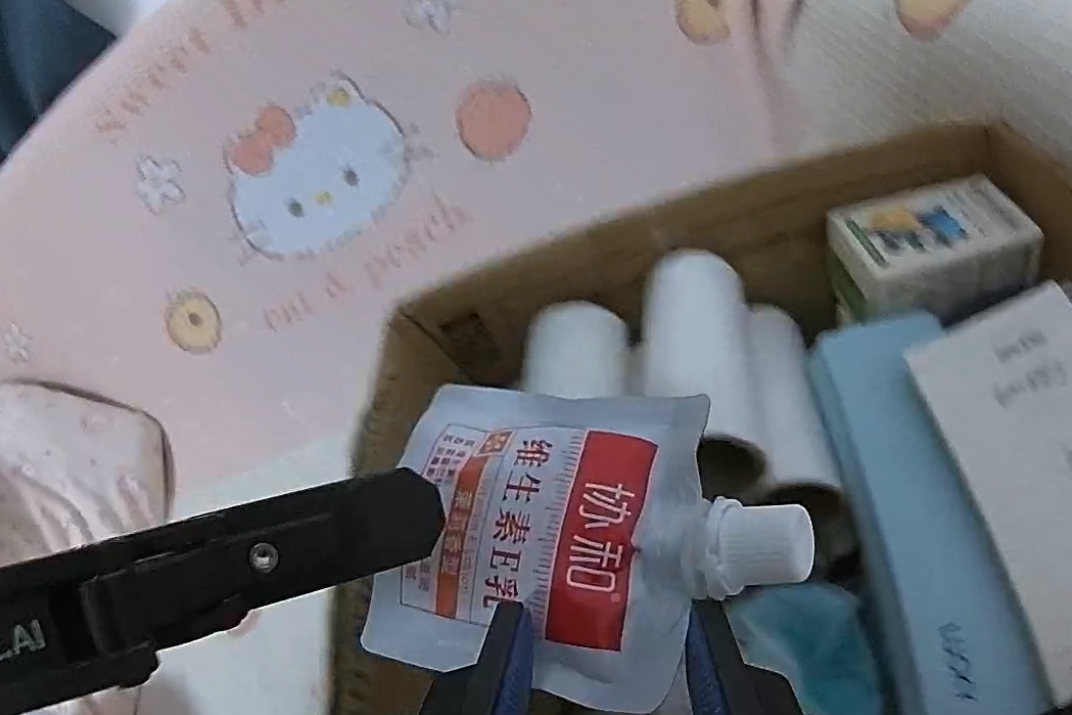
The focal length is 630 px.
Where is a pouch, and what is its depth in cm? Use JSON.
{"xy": [540, 541], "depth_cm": 13.1}
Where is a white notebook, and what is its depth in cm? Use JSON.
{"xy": [1071, 500], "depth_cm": 15.3}
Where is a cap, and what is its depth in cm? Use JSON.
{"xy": [759, 546], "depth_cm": 13.5}
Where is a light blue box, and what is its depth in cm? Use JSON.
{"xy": [897, 521], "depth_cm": 18.6}
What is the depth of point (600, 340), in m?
0.25
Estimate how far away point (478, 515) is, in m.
0.13
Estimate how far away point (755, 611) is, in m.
0.23
